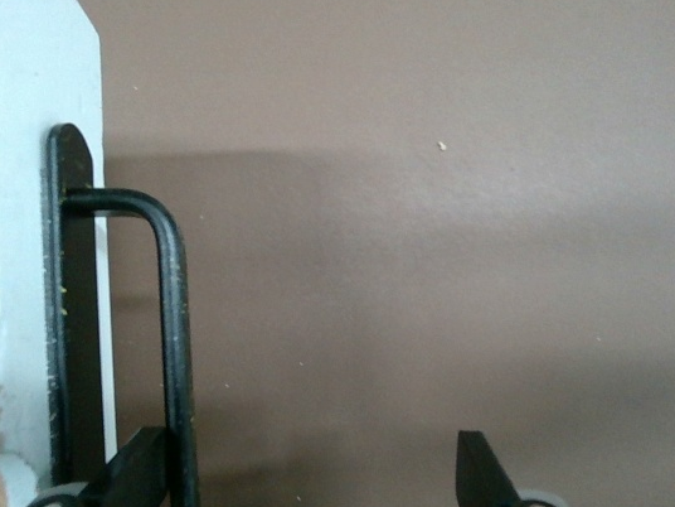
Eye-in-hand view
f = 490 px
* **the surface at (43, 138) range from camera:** 146 millimetres
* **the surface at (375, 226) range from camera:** 308 millimetres
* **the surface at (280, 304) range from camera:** 297 millimetres
